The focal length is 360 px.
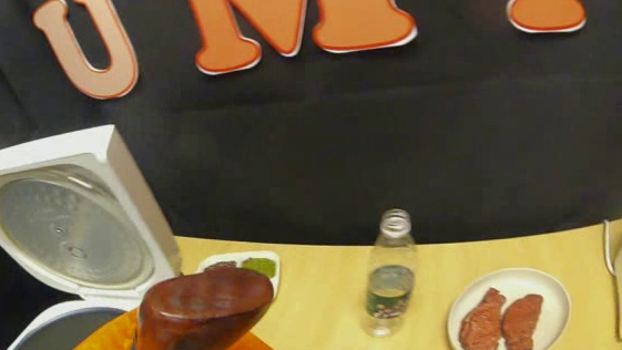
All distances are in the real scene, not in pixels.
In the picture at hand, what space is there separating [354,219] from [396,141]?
0.645 ft

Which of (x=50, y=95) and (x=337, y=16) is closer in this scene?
(x=337, y=16)

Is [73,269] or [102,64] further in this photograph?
[102,64]

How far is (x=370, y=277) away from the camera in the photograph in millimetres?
429

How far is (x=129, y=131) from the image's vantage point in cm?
67.6

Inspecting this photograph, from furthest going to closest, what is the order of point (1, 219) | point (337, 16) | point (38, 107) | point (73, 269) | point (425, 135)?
point (38, 107) > point (425, 135) > point (337, 16) > point (73, 269) > point (1, 219)

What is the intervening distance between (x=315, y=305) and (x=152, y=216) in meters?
0.36

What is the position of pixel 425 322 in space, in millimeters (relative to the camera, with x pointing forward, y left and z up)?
(471, -194, -241)

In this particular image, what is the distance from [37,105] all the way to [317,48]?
67.4 cm

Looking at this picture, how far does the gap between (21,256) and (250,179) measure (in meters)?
0.45

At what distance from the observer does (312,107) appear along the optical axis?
583 millimetres

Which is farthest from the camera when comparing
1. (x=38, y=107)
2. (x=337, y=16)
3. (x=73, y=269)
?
(x=38, y=107)

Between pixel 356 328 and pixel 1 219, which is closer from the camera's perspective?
pixel 1 219

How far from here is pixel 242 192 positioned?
0.72 metres

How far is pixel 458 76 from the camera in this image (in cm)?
49.9

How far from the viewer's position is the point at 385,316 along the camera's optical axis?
1.425ft

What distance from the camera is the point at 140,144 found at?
692mm

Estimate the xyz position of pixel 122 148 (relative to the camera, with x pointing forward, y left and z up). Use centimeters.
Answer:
(25.8, 15.2, 2.4)

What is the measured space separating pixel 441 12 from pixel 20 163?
0.57m

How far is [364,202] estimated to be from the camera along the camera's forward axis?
2.165 feet

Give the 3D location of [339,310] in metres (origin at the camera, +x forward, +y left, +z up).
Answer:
(0.528, -0.063, -0.238)

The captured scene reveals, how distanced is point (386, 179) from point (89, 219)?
0.48 metres

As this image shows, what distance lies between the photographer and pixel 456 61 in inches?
19.17
